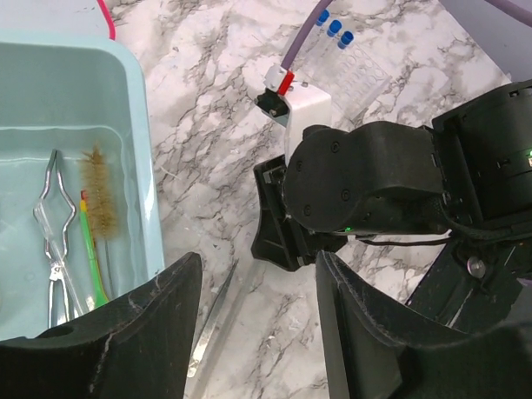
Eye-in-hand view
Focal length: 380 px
<question>How far is the brown bristle brush from my fingertips?
Options: 0.134 meters | 0.290 meters | 0.624 meters</question>
<answer>0.290 meters</answer>
<question>How far is the teal bin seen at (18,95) from my fingertips?
Options: 0.550 meters | 0.266 meters</question>
<answer>0.266 meters</answer>
